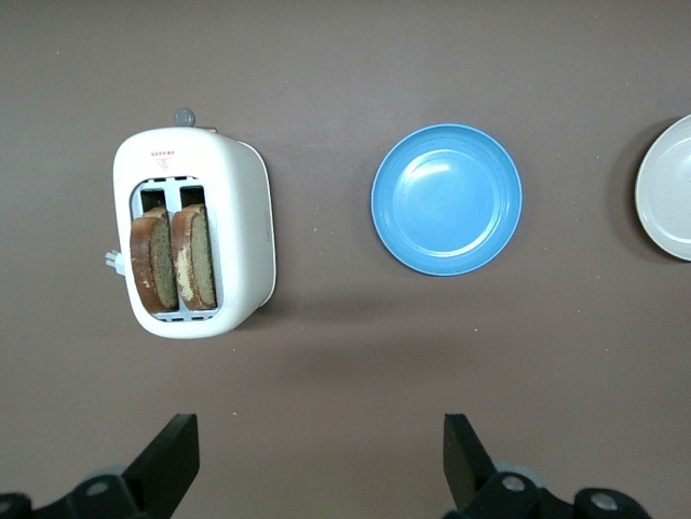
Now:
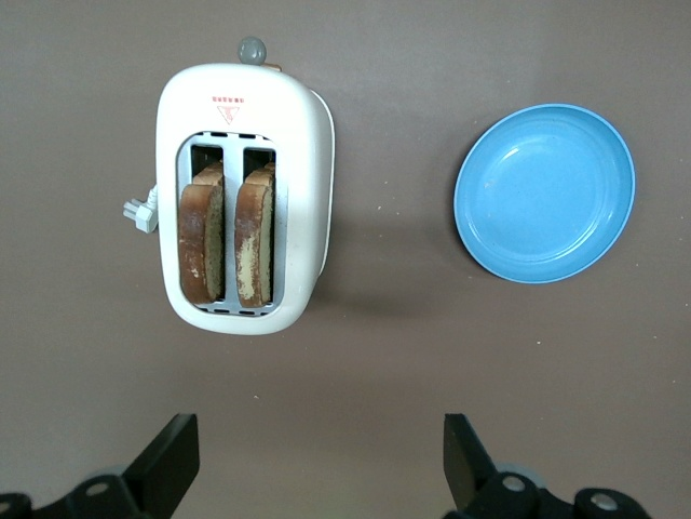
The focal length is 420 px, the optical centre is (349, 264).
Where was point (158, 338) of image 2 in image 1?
[144, 369]
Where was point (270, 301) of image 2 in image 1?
[215, 306]
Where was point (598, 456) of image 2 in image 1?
[556, 431]
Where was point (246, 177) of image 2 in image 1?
[183, 209]
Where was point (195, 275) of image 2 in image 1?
[147, 285]
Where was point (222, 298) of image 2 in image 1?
[177, 309]
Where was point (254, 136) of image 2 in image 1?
[185, 177]
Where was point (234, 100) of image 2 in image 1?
[167, 152]
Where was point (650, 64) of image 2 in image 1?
[511, 85]
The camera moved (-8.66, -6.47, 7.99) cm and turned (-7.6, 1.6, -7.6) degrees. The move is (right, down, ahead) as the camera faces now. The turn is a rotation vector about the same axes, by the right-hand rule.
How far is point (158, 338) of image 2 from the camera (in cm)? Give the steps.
Same point in image 1: (144, 369)
Lens distortion: small
With the camera's turn undone = (144, 369) rotated by (7.6, -1.6, 7.6) degrees = (125, 284)
Shift in y = 284 - 338 = -54 px
Pixels from centre = 284 - 264 = 20 px
Depth = (focal length * move down - pixels from centre * move ahead) / shift = (420 * (-6.47) - 20 * 7.99) / (-54) = (-2717.4 - 159.8) / (-54) = -2877.2 / (-54) = 53.3 cm
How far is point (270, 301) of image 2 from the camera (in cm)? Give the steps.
Same point in image 1: (215, 306)
Lens distortion: small
With the camera's turn undone = (215, 306) rotated by (7.6, -1.6, 7.6) degrees = (201, 231)
Shift in y = 231 - 301 = -70 px
Pixels from centre = 231 - 264 = -33 px
Depth = (focal length * move down - pixels from centre * move ahead) / shift = (420 * (-6.47) - (-33) * 7.99) / (-70) = (-2717.4 - (-263.67)) / (-70) = -2453.73 / (-70) = 35.1 cm
